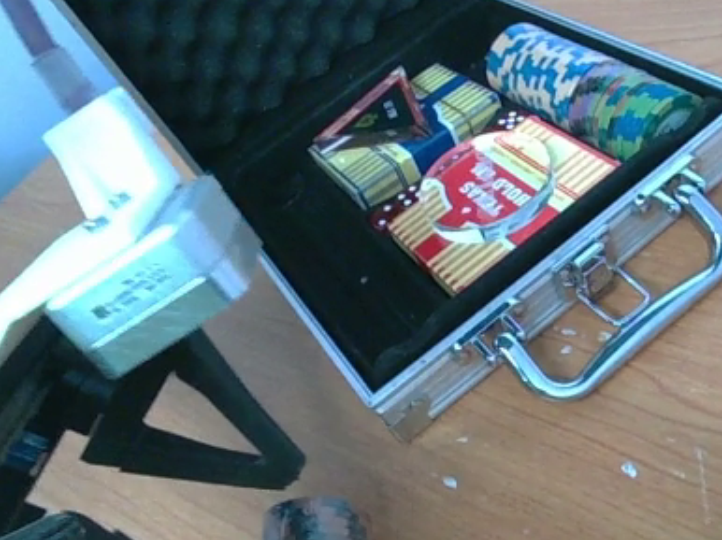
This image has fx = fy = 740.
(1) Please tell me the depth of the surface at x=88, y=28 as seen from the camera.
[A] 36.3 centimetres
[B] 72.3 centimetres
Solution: A
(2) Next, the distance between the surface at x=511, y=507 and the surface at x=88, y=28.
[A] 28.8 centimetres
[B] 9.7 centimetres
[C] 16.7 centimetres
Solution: A
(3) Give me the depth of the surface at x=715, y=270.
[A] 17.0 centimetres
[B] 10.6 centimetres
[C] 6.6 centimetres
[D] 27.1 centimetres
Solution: D
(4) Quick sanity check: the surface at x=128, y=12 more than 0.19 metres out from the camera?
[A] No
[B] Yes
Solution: B
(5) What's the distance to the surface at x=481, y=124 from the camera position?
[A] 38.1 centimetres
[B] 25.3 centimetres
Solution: A
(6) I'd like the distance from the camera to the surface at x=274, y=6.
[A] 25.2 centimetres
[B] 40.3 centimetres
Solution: B
